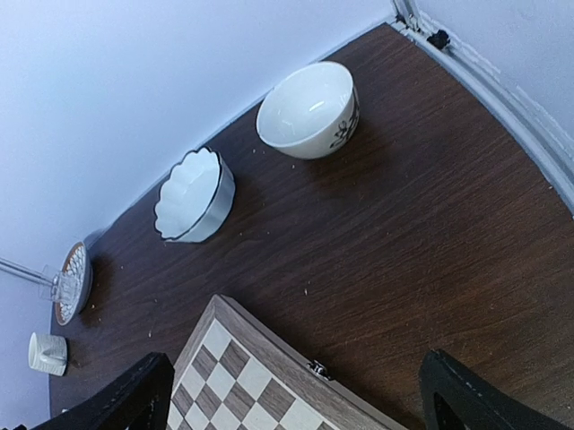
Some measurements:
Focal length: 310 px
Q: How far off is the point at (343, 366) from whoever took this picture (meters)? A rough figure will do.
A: 0.24 m from the camera.
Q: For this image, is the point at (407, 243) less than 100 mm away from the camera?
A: no
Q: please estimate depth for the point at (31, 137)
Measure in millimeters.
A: Roughly 415 mm from the viewpoint.
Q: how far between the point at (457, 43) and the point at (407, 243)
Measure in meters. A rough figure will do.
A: Roughly 0.31 m.
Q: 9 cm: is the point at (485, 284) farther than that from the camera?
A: yes
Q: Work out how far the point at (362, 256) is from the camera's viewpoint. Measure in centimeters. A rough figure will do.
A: It's about 27 cm away.
